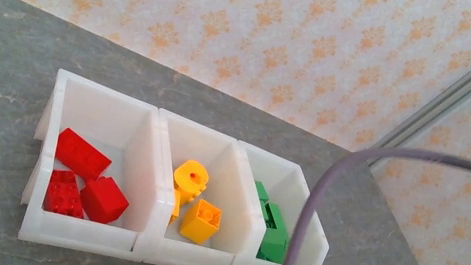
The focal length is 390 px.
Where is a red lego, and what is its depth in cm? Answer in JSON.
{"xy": [105, 203], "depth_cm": 40.4}
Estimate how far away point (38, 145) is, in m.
0.44
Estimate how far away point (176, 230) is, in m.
0.48
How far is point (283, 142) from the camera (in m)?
0.79
